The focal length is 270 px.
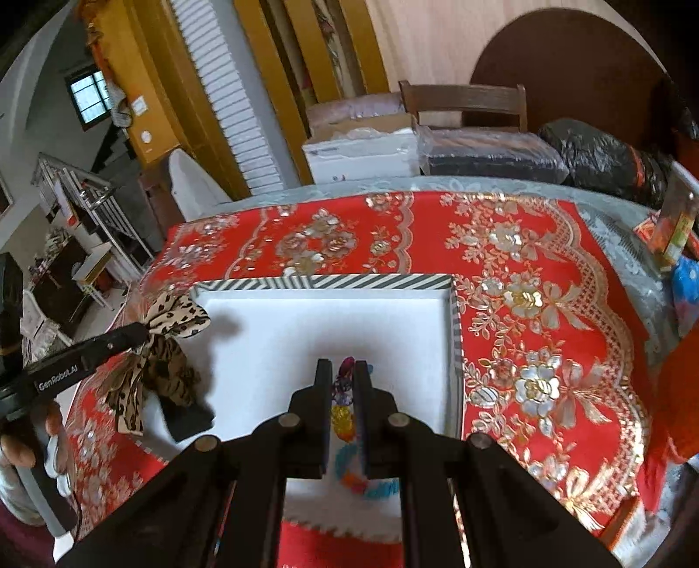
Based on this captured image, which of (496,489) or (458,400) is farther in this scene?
(458,400)

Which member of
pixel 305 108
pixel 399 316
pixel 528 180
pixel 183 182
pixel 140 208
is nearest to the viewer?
pixel 399 316

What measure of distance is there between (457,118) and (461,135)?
40.4 centimetres

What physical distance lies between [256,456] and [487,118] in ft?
3.424

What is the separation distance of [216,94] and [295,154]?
44.1cm

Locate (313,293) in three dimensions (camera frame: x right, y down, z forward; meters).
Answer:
(-0.026, -0.006, 0.298)

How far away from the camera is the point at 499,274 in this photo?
0.266 m

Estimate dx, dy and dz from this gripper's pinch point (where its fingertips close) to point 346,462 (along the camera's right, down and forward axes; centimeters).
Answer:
(0.6, 8.9, 5.0)

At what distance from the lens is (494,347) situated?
0.705 ft

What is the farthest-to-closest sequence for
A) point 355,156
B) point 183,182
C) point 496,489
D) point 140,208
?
point 140,208 > point 183,182 > point 355,156 > point 496,489

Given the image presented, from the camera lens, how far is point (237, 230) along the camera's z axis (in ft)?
1.603

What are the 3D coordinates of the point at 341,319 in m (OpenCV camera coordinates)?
(0.005, 0.021, 0.277)

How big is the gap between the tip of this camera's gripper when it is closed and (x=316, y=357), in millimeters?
130

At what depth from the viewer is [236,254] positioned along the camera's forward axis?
42.8 cm

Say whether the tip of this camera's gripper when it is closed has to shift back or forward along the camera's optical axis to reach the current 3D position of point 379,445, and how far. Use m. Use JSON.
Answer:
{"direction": "back", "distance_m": 0.056}

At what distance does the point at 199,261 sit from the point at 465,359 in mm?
460

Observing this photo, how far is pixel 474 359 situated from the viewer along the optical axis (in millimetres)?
215

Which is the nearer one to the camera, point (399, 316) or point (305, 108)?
point (399, 316)

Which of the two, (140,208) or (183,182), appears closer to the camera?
(183,182)

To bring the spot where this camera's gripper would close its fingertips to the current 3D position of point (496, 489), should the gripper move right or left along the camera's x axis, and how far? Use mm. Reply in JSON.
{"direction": "right", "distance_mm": 39}

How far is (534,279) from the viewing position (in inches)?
9.72

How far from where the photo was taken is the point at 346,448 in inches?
7.30

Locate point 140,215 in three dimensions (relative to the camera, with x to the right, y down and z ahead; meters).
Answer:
(-1.916, -0.815, 1.991)

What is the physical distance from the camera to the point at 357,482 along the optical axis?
0.166 metres

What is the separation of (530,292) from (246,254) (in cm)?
41.1

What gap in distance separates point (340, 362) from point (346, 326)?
4.1 cm

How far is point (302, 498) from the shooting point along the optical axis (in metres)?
0.169
